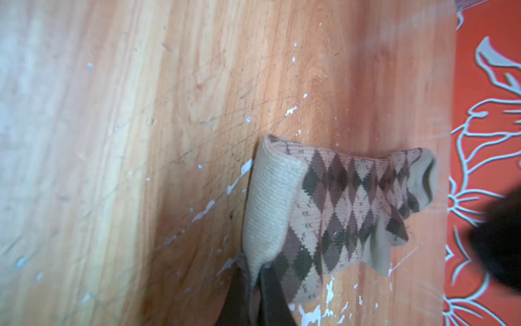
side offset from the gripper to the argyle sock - Right: 2.1 inches.
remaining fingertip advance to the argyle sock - 1.5 inches.
